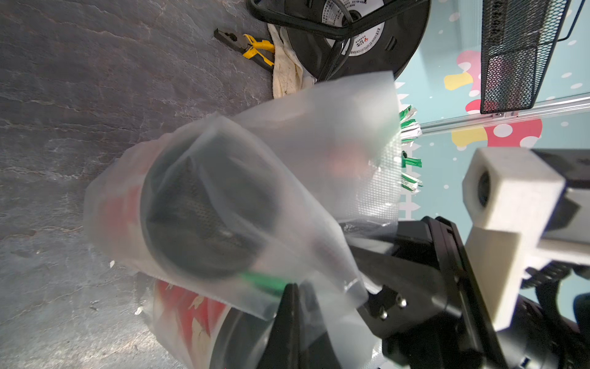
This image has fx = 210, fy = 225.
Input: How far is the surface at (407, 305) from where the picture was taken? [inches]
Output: 4.6
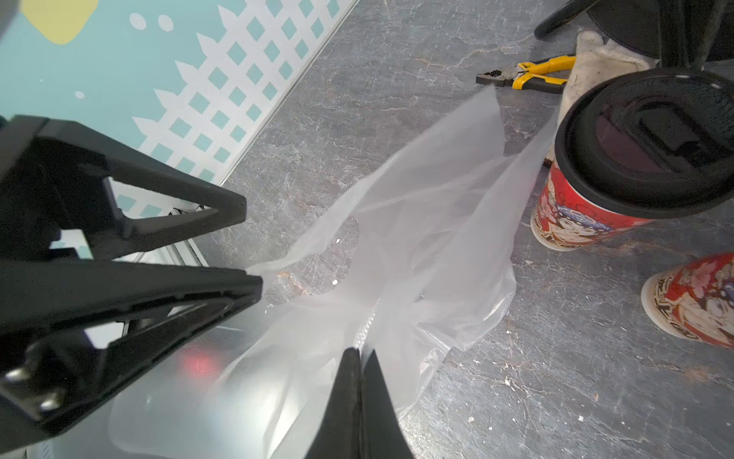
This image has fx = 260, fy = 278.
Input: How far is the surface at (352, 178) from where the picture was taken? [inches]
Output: 17.0
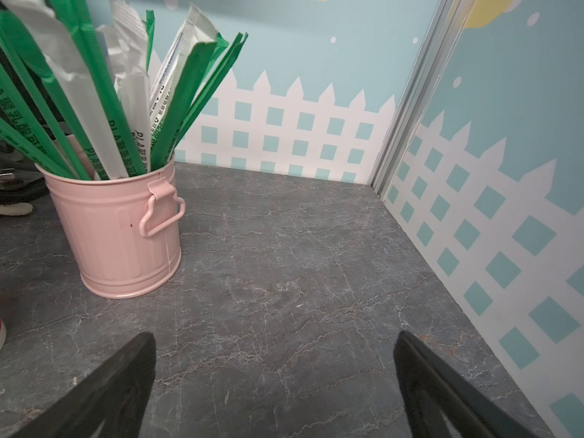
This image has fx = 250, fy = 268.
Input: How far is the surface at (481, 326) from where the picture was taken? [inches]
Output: 12.6
